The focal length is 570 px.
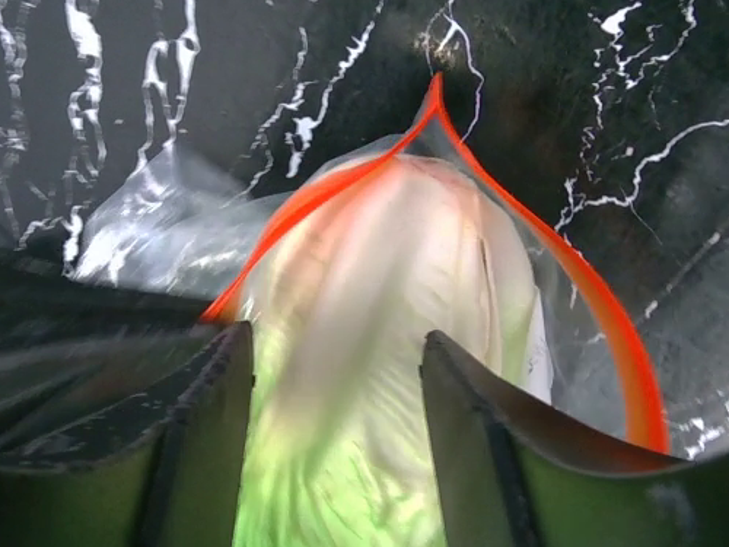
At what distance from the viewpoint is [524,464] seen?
0.070 metres

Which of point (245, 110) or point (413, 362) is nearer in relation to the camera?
point (413, 362)

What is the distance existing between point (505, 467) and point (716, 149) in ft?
0.492

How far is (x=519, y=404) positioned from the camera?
0.311 feet

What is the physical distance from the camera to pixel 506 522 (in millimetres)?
76

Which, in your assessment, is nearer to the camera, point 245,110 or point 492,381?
point 492,381

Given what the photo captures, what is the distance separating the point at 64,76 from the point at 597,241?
258mm

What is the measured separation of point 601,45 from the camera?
7.20 inches

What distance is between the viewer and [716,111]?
0.577 feet

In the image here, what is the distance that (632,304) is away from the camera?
20.1 cm

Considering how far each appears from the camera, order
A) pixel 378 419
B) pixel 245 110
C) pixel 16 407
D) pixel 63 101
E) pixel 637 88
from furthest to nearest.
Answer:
1. pixel 63 101
2. pixel 245 110
3. pixel 637 88
4. pixel 378 419
5. pixel 16 407

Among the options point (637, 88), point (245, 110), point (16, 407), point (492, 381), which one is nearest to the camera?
point (492, 381)

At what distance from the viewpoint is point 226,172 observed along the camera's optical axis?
25.3 centimetres

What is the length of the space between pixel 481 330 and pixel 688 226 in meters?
0.081

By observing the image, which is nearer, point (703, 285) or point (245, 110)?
point (703, 285)

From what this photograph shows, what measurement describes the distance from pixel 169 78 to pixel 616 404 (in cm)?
22.8

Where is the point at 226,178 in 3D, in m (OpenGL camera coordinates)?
(-0.062, 0.043, -0.254)

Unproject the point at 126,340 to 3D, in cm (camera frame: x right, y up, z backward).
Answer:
(-5.8, -1.6, -13.5)

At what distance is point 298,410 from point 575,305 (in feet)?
0.358

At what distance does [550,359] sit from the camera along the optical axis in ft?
0.716

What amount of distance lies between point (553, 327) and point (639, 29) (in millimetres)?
103

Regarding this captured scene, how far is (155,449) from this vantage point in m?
0.075

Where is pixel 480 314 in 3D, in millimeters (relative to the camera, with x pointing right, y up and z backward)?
(33, -12, -165)
